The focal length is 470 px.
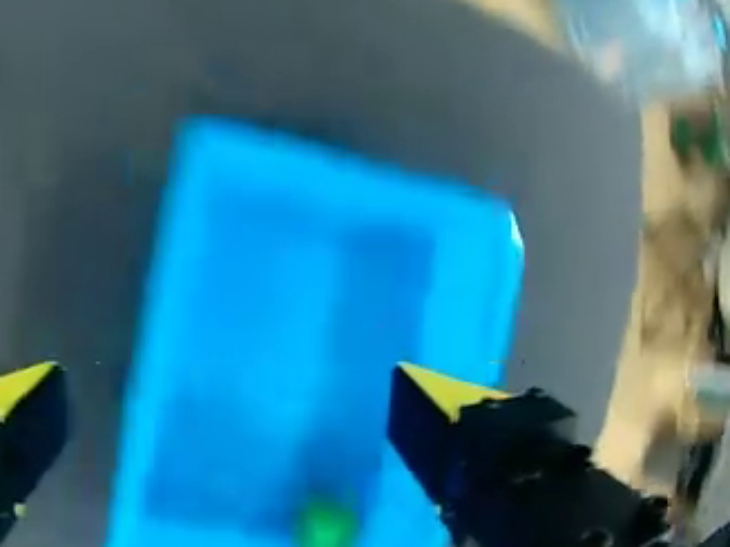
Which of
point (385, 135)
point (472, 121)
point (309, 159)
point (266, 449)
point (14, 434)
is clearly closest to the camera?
point (14, 434)

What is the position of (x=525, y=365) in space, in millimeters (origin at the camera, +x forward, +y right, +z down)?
(330, 120, 69)

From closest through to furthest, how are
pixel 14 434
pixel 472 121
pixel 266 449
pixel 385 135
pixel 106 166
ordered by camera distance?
pixel 14 434 → pixel 106 166 → pixel 266 449 → pixel 385 135 → pixel 472 121

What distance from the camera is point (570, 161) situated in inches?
13.61

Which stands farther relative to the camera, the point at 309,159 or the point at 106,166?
the point at 106,166

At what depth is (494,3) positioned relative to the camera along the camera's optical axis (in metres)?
1.238

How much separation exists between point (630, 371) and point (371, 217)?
4.926 ft

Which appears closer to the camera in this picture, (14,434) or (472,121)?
(14,434)

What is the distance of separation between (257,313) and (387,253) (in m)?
0.082

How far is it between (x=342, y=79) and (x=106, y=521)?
0.314 meters

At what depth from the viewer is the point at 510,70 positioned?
1.065 ft

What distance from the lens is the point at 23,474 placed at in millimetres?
69

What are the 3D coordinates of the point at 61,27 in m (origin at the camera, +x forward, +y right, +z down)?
(0.211, -0.177, -0.147)

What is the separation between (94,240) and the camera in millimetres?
227

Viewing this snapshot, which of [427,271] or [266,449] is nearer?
[266,449]

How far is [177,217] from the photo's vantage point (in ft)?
0.608

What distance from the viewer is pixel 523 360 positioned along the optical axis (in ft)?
1.081

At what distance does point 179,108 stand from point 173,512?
24.1 centimetres

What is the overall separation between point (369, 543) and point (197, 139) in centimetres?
26.3

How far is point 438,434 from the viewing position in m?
0.094

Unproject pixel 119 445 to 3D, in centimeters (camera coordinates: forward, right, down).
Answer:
(23.4, -13.4, 10.5)

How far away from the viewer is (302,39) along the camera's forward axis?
267 millimetres

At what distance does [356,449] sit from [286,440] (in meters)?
0.044
